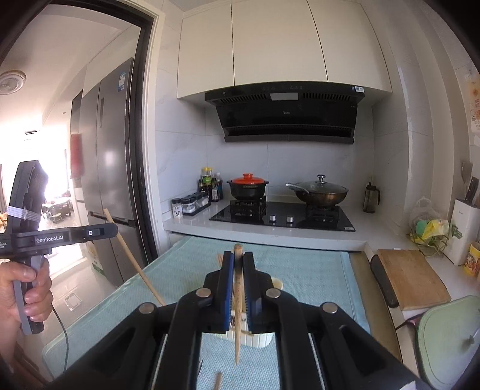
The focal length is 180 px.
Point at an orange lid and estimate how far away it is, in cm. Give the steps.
Position in the image: (247, 179)
Edge pixels: (234, 178), (262, 178)
Apparent size = 262 - 234 = 28 px
True size ≈ 16.5 cm
Distance from the camera = focal length × true size / apparent size = 180 × 16.5 / 28 = 106.1 cm
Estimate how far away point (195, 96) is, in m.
0.968
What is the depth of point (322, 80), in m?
0.683
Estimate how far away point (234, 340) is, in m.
0.342
